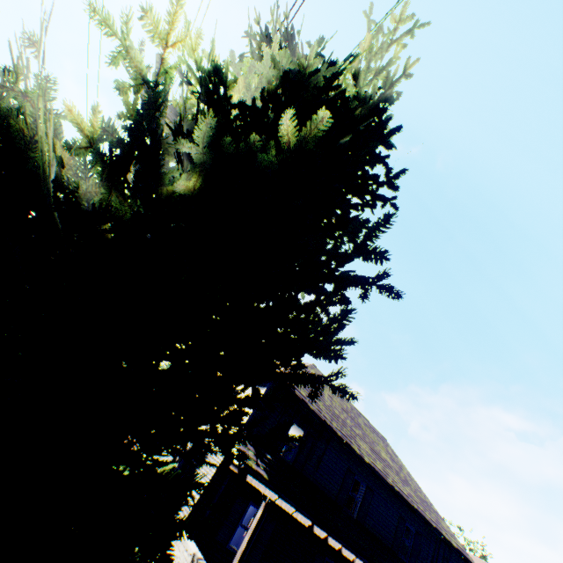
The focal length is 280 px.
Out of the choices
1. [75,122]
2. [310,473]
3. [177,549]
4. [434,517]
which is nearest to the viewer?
[75,122]

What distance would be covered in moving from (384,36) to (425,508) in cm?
2407

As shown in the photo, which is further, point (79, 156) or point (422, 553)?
point (422, 553)

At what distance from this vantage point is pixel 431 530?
16969mm

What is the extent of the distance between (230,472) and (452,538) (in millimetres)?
17619

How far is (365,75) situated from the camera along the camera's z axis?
3096 millimetres

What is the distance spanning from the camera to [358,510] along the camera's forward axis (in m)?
14.2

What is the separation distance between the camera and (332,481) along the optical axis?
538 inches

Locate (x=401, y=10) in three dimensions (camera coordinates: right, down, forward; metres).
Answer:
(1.25, -2.82, 2.93)

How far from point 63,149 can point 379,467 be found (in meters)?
19.6

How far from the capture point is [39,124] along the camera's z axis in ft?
3.33

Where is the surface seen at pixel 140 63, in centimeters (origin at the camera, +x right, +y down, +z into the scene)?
(-69, -106, 138)

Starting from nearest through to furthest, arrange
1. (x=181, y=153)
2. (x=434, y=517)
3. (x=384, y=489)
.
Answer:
(x=181, y=153) → (x=384, y=489) → (x=434, y=517)

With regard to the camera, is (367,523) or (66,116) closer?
(66,116)

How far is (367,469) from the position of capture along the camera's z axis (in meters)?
15.1

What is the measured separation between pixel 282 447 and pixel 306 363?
8235mm

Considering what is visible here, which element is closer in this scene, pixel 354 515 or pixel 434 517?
pixel 354 515

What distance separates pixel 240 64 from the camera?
7.22 feet

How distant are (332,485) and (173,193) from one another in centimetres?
1625

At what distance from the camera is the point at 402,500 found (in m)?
15.9

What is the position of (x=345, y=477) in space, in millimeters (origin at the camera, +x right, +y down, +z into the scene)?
(3200, 9821, 14125)

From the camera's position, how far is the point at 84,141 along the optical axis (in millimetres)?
1374

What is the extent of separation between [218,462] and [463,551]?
19.1 meters
